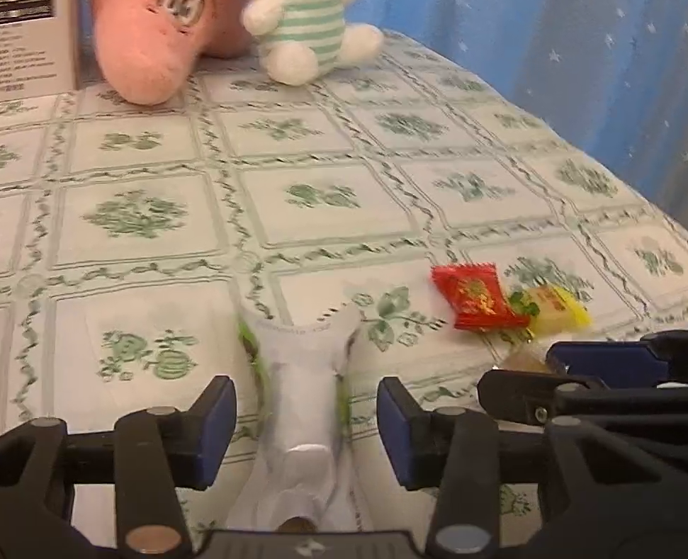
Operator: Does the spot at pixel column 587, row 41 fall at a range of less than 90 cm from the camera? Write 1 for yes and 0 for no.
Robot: 1
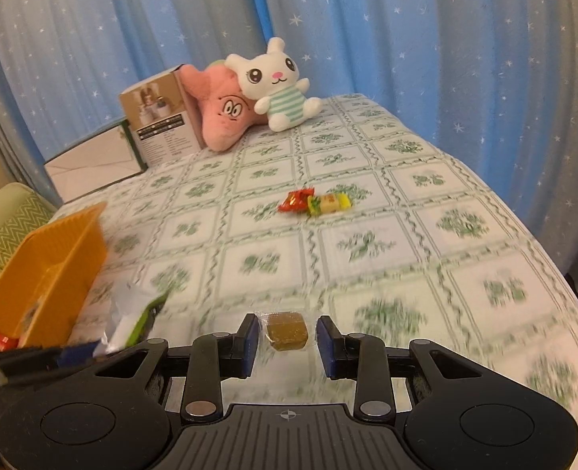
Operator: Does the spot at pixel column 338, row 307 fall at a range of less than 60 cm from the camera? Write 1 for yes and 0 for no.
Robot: 1
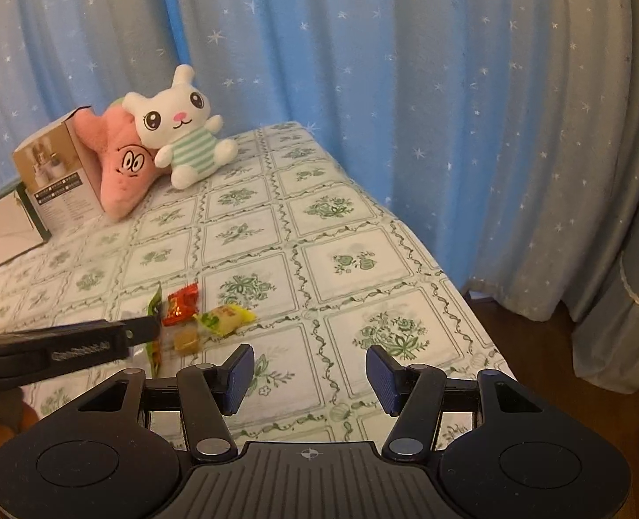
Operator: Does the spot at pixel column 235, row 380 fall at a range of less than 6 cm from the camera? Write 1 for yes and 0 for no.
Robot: 0
